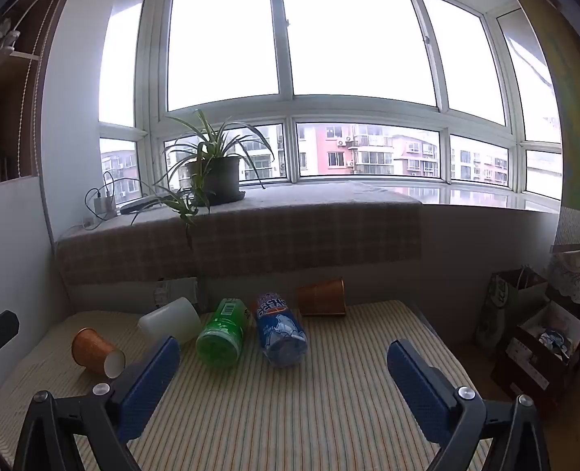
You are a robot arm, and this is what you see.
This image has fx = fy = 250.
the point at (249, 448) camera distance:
20 cm
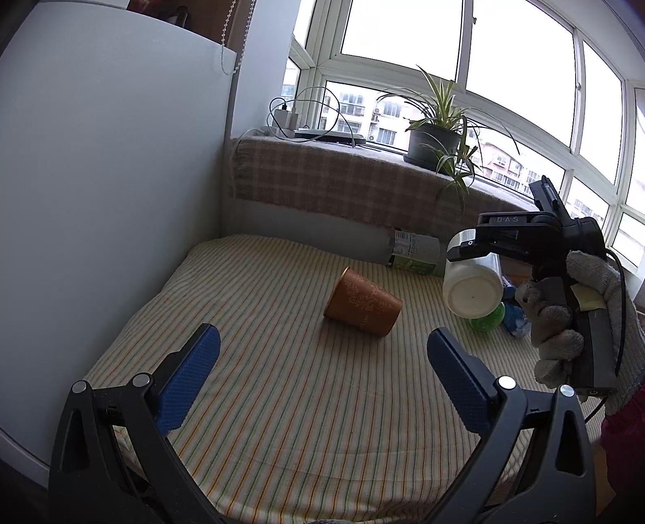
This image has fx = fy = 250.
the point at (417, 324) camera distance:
35 cm
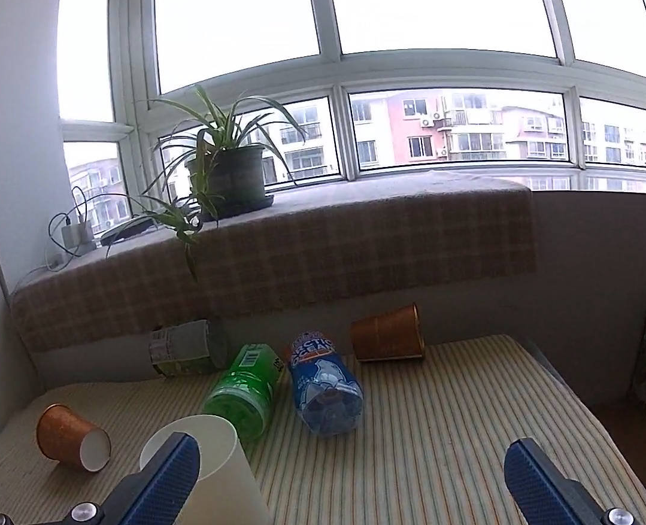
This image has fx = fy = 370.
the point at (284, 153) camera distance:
131 cm
